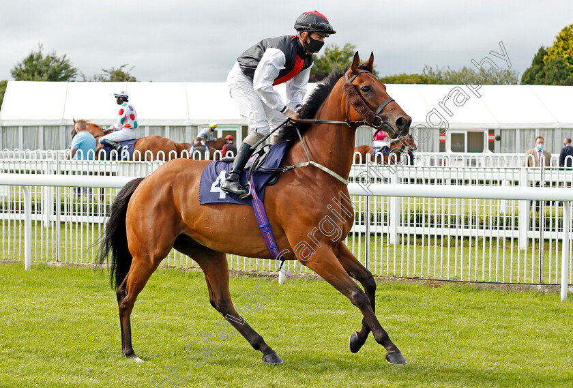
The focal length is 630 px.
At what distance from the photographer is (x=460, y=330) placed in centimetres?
519

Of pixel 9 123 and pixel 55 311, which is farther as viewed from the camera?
pixel 9 123

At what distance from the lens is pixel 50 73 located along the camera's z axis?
53.2 m

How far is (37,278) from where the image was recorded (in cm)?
711

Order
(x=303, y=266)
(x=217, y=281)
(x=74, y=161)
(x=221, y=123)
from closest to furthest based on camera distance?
(x=217, y=281) < (x=303, y=266) < (x=74, y=161) < (x=221, y=123)

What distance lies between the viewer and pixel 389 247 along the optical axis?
8.56 m

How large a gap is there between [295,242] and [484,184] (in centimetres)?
431

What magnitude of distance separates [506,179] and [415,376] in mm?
5199

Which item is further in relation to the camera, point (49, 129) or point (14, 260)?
point (49, 129)

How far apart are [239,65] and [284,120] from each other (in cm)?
53

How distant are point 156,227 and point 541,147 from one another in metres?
11.9

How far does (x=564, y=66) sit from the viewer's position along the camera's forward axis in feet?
159

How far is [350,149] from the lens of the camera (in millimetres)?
4352

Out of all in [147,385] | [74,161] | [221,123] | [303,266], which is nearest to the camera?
[147,385]

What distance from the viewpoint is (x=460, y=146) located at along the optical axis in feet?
86.9

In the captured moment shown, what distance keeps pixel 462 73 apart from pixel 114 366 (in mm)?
63184

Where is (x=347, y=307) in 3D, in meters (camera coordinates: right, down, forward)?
(0.58, 1.07, 5.98)

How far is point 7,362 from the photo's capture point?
427 centimetres

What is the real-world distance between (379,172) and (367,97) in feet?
17.1

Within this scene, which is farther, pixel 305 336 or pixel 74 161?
pixel 74 161

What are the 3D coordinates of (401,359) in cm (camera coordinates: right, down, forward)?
(73, 105, 400)

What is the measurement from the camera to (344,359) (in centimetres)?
448

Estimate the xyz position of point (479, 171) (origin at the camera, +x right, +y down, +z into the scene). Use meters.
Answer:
(2.53, -0.30, 8.27)
